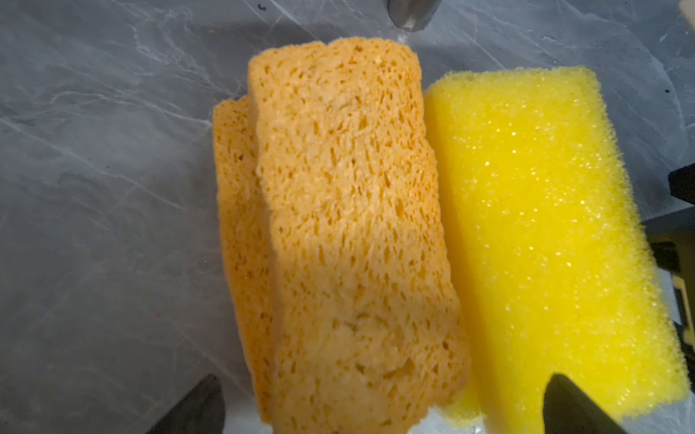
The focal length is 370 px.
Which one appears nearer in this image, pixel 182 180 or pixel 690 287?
pixel 690 287

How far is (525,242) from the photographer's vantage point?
0.12 meters

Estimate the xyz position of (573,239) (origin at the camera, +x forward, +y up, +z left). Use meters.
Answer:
(0.118, -0.007, -0.076)

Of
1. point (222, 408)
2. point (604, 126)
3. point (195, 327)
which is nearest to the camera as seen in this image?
point (222, 408)

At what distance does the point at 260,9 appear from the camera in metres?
0.18

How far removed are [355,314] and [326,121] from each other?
0.178 ft

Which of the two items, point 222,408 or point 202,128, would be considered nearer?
point 222,408

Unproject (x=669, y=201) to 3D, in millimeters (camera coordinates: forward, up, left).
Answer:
(213, 9, -204)

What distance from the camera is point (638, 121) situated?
0.718ft

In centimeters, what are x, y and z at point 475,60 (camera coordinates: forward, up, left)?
(20.2, 8.5, -7.4)

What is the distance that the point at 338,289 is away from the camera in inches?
4.24

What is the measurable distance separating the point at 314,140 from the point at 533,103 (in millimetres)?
79

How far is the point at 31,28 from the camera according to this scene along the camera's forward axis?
0.16 metres

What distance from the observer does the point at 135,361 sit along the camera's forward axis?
0.15 meters

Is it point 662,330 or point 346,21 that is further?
point 346,21

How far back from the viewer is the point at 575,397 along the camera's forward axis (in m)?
0.08

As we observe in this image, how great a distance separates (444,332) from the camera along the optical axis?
11.0 cm

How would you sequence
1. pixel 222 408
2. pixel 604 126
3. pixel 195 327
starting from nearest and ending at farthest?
pixel 222 408 < pixel 604 126 < pixel 195 327

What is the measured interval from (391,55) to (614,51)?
0.20 m

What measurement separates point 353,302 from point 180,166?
10.1cm

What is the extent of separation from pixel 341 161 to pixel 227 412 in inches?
4.11

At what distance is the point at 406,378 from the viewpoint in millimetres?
107

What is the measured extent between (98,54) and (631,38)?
31.4cm
